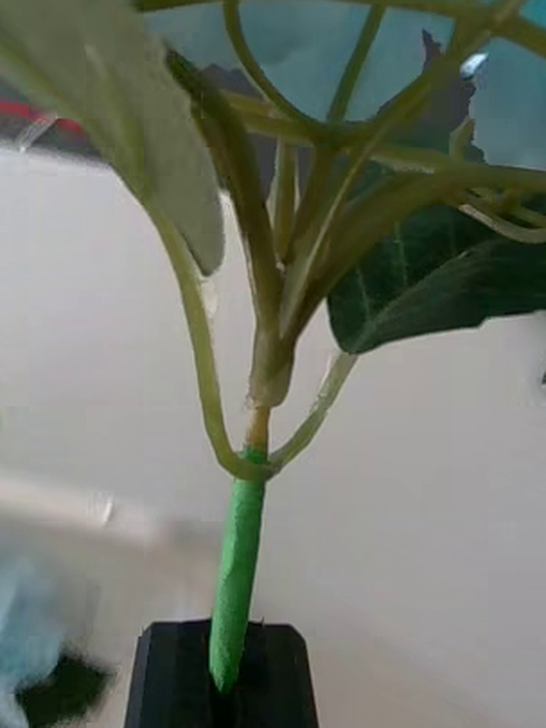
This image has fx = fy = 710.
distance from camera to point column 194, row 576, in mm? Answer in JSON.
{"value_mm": 445}
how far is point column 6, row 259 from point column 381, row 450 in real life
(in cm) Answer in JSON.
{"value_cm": 28.1}
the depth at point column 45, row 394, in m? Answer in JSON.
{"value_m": 0.453}
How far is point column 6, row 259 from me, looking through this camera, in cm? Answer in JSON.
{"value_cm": 46.1}
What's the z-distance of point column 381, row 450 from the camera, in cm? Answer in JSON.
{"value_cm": 47.5}
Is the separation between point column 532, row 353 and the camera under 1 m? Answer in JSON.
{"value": true}
